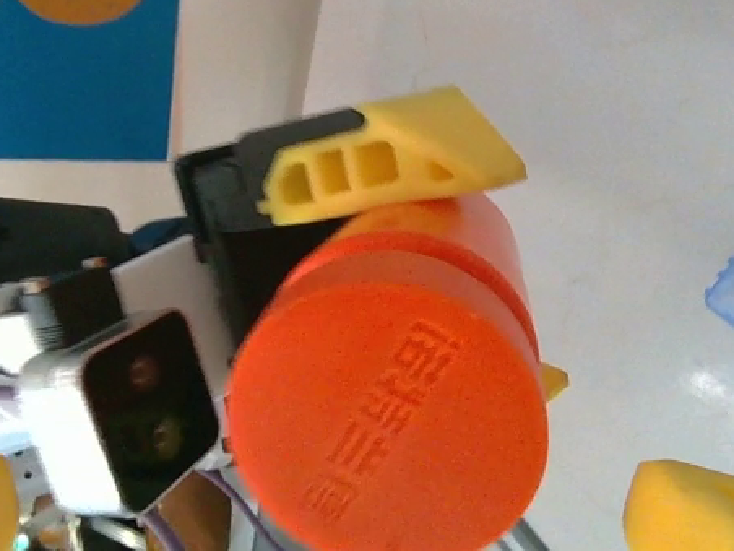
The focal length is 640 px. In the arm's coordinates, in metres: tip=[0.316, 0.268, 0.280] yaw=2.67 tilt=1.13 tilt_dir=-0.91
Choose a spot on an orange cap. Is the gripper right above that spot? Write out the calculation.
Orange cap: at (388, 405)
Where the gripper would land: (363, 477)
Offset right in the image ≈ 0.003 m
Offset up in the image ≈ 0.012 m
Image right, in the arm's axes = (cos(yaw), sin(yaw)) = (cos(2.67), sin(2.67)) = (-0.891, 0.454)
Image up, in the arm's axes = (-sin(yaw), cos(yaw)) = (-0.454, -0.891)
Move = offset right × image right + offset up × image up = 0.003 × (-0.891, 0.454) + 0.012 × (-0.454, -0.891) = (-0.008, -0.009) m
Target = tip + move = (0.316, 0.268) + (-0.008, -0.009) = (0.308, 0.259) m
Distance to move = √((-0.008)² + (-0.009)²) = 0.012 m
Lined up (within 0.02 m)? 0.012 < 0.02, so yes
